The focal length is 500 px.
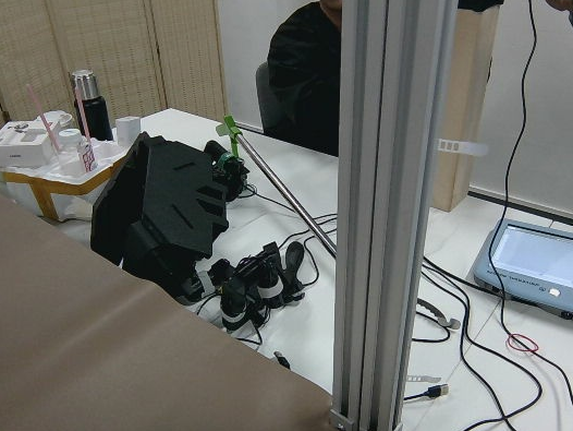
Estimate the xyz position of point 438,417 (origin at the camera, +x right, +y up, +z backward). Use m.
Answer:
(0.194, -0.257, -0.635)

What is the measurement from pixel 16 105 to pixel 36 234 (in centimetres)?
106.7

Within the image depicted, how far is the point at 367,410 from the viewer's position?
0.463m

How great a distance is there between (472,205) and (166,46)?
5.442ft

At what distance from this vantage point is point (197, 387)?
21.98 inches

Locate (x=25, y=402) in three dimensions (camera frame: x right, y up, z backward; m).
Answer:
(-0.285, -0.204, -0.551)

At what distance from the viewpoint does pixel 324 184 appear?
1185mm

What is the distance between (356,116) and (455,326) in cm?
53.0

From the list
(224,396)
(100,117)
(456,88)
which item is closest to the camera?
(224,396)

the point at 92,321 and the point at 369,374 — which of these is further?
the point at 92,321

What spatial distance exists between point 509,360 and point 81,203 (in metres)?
0.823

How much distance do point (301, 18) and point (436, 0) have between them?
116.8cm

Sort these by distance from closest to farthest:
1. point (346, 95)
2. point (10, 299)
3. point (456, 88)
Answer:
point (346, 95) → point (10, 299) → point (456, 88)

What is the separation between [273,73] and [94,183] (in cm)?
59.8

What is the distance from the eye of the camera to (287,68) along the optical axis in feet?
4.395

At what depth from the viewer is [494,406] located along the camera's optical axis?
0.645 metres

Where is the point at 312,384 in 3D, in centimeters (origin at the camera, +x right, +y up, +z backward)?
(2.8, -18.6, -55.1)

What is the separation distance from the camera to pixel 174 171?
2.921 feet

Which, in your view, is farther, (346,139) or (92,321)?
(92,321)

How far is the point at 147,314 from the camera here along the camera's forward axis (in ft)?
2.171

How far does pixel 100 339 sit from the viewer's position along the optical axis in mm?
627

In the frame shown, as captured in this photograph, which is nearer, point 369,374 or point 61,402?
point 369,374

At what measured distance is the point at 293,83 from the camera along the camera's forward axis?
1.341 m
